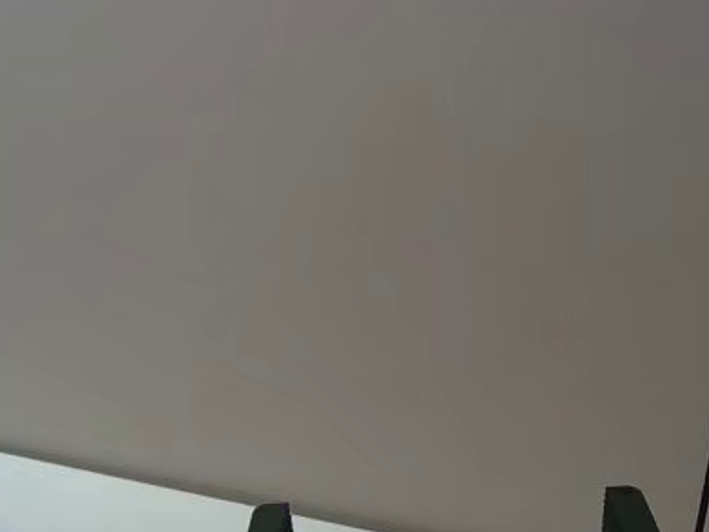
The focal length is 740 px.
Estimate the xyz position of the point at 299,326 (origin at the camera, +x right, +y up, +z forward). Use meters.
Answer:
(-0.033, -0.038, 0.467)

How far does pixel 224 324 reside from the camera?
0.49 m

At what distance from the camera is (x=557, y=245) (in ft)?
1.27

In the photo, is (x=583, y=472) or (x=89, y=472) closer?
(x=583, y=472)

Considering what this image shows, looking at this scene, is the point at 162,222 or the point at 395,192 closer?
the point at 395,192

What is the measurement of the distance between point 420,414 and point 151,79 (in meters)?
0.25

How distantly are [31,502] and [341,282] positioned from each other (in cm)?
27.4

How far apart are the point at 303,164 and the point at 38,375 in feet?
0.93

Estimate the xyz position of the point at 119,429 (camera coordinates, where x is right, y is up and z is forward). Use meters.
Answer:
(-0.172, -0.121, 0.554)

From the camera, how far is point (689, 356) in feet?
1.24

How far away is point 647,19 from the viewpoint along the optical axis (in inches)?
13.23

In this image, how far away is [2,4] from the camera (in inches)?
18.50

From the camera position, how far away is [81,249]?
0.51 metres

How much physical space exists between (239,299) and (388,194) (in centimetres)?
12.6

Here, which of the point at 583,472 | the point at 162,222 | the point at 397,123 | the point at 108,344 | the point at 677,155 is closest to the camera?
the point at 677,155

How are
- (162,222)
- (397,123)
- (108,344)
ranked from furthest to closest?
(108,344), (162,222), (397,123)

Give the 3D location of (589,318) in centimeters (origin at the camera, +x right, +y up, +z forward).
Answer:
(12.8, -2.9, 39.3)

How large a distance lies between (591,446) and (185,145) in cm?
29.8

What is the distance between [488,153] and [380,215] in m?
0.07

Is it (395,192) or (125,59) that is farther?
(125,59)

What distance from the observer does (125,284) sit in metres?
0.51

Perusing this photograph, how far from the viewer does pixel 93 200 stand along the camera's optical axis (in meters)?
0.49

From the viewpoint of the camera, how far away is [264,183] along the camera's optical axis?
1.453ft
